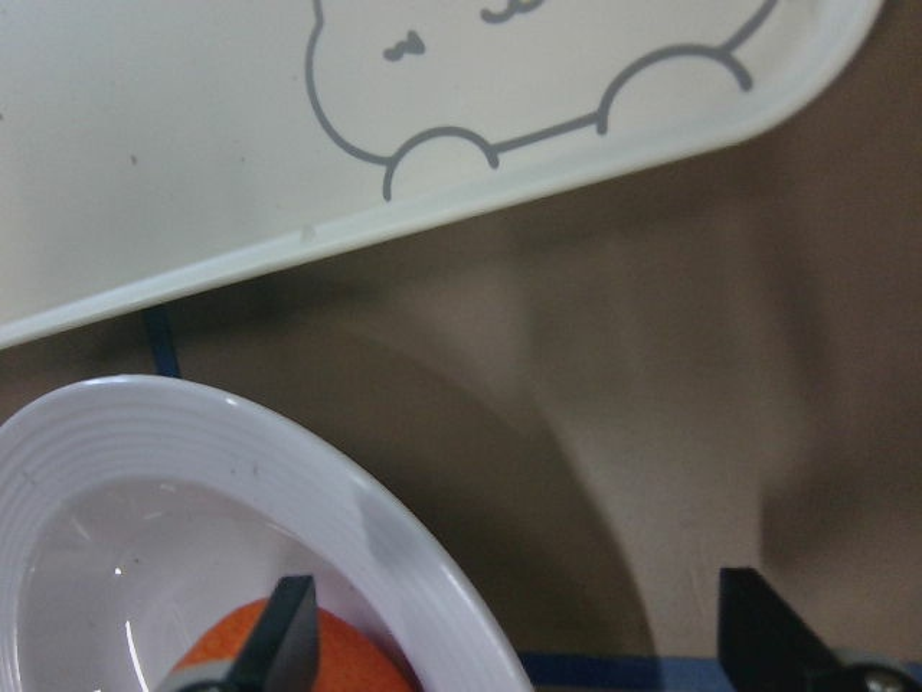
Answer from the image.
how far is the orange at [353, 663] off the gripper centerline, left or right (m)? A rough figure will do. 0.04 meters left.
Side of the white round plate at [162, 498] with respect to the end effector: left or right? Left.
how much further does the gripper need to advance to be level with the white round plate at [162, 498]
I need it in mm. About 39 millimeters.
